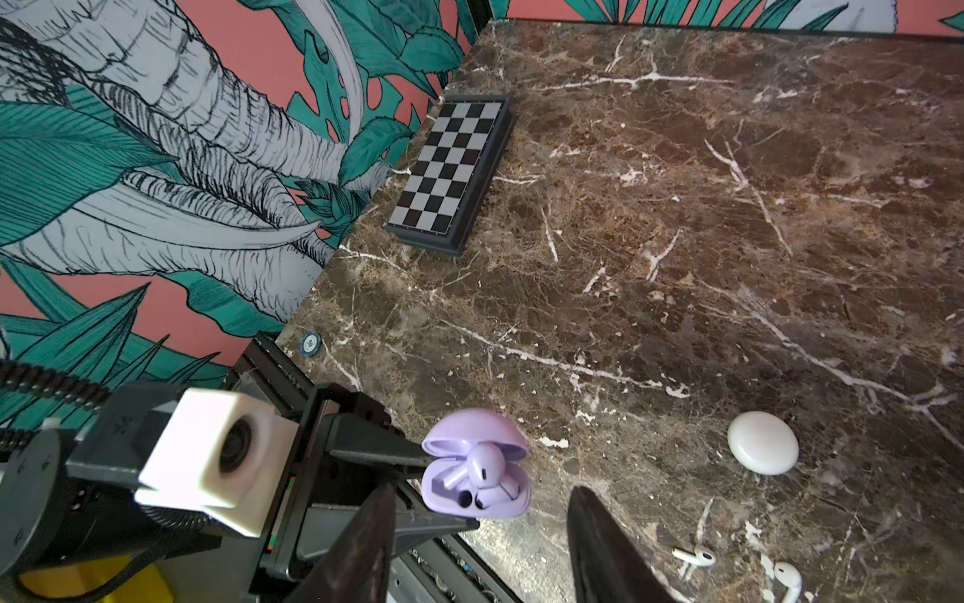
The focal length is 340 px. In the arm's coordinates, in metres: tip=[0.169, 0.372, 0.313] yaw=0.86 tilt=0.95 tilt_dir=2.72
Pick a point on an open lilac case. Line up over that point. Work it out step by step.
Open lilac case: pixel (477, 470)
Going straight down, the gripper lands at: (526, 495)
Error right in the picture ≈ -0.016 m
Error up in the picture ≈ 0.008 m
Picture right, in the arm's axes = (cos(yaw), sin(yaw)) = (cos(0.86), sin(0.86)) = (0.652, 0.758)
Picture up, in the arm's axes = (-sin(yaw), cos(yaw)) = (-0.758, 0.652)
Move = error right × picture right + error up × picture up = -0.016 × (0.652, 0.758) + 0.008 × (-0.758, 0.652) = (-0.016, -0.007) m
Target = tip + move = (0.169, 0.372) + (-0.016, -0.007) = (0.153, 0.365) m
Length of the move = √((-0.016)² + (-0.007)²) = 0.017 m
Lined up to begin with (within 0.02 m)? 0.017 < 0.02, so yes
